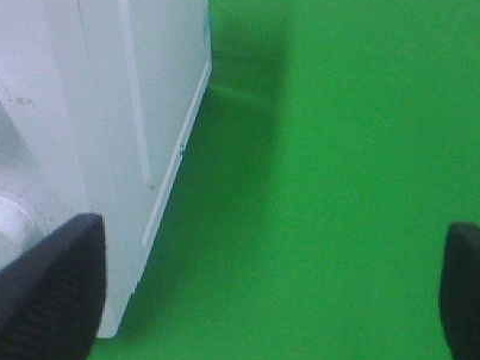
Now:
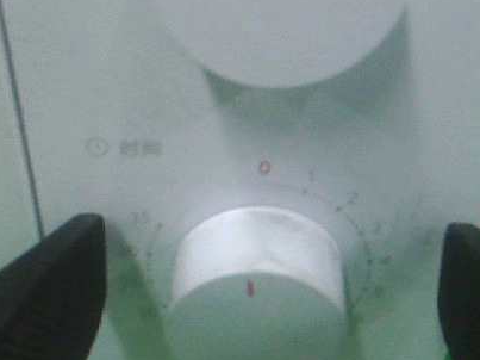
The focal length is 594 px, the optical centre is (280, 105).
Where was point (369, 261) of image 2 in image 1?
[44, 218]
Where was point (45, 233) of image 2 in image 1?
out of view
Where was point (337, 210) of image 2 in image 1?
[20, 196]
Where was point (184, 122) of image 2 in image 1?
out of view
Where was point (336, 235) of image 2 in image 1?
[23, 206]
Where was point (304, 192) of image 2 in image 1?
[2, 188]
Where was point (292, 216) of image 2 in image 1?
out of view
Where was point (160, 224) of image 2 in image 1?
out of view
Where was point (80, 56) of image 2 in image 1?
out of view
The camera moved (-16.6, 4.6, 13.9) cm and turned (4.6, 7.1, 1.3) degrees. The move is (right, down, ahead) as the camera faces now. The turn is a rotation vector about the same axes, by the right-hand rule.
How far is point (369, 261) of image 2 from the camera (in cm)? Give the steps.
Match in image 1: (44, 218)
Lens distortion: small
Without the rotation = (44, 218) rotated by (-4.6, -7.1, -1.3) degrees = (-49, 284)
Shift in x = -49 - 369 = -418 px
Pixels from centre = -49 - 280 = -329 px
Depth = (focal length · move right - pixels from centre · move ahead) / shift = (594 · (-16.6) - (-329) · 13.9) / (-418) = (-9860.4 - (-4573.1)) / (-418) = -5287.3 / (-418) = 12.6 cm
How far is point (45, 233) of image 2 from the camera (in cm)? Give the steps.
Match in image 1: out of view, so can't triangulate
Depth by eye ≈ 12.3 cm
